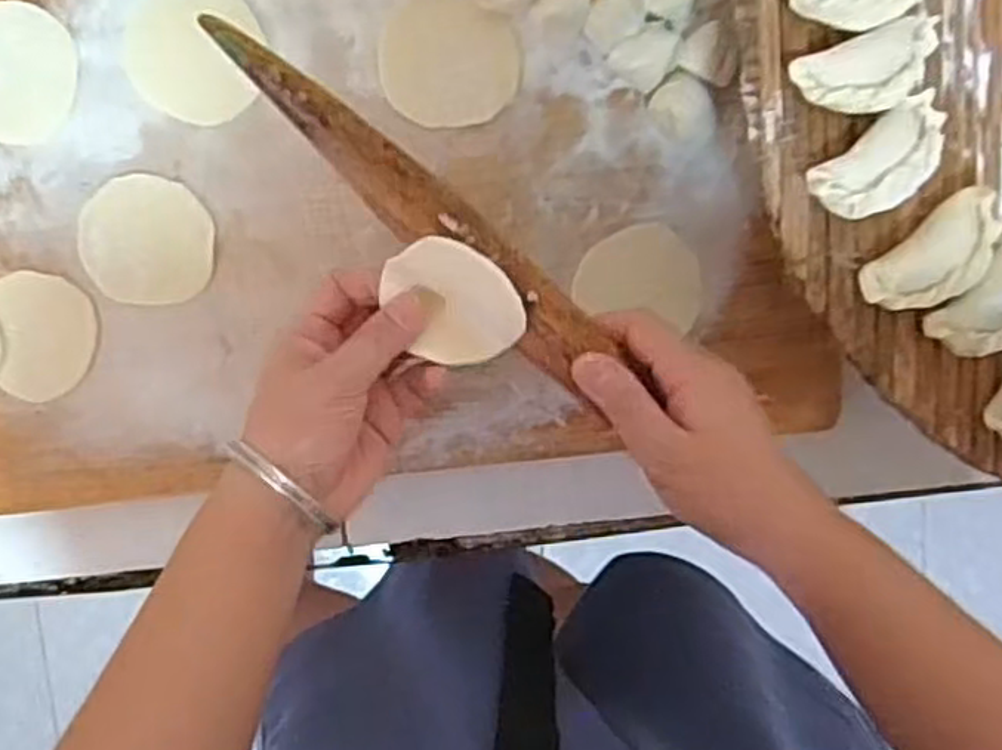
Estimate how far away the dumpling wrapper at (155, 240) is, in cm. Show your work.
Edge pixels: (77, 240), (215, 240)
True size ~ 7.1 cm
Size in the image = 215 - 77 = 138 px
Focal length ~ 950 px
Depth = focal length * true size / size in the image = 950 * 7.1 / 138 = 48.9 cm
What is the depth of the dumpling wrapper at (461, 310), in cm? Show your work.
Edge pixels: (414, 242), (488, 362)
True size ~ 6.0 cm
Size in the image = sqrt((488 - 414)**2 + (362 - 242)**2) = 141 px
Depth = focal length * true size / size in the image = 950 * 6.0 / 141 = 40.4 cm
